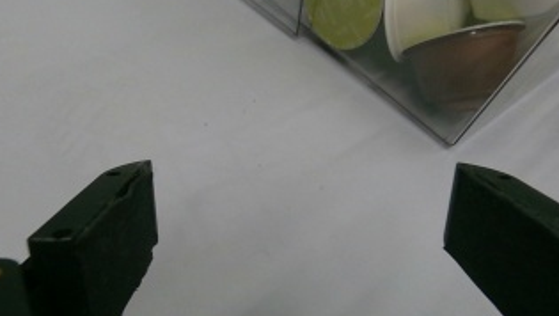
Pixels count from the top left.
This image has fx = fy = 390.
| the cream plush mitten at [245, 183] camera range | no cream plush mitten in this image |
| measured depth of the box at [455, 116] | 260 mm |
| larger camera distance the spot at pixel [520, 13] or the spot at pixel [373, 89] | the spot at pixel [373, 89] |
